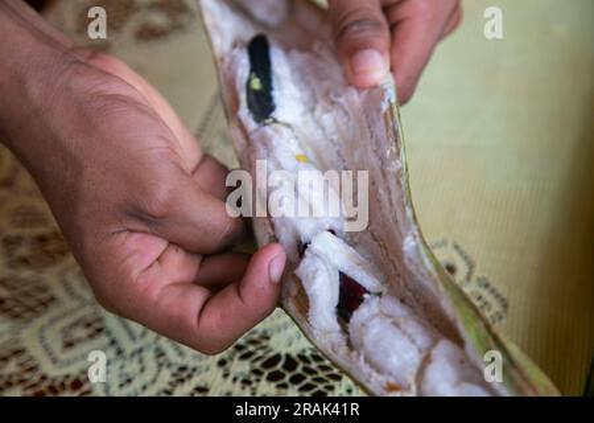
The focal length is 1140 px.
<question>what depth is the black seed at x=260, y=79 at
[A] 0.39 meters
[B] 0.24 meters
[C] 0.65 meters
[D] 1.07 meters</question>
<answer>A</answer>
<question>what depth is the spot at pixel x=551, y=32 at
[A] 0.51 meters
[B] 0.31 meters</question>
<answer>A</answer>
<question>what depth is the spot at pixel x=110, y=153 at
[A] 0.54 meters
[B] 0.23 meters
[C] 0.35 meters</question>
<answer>C</answer>
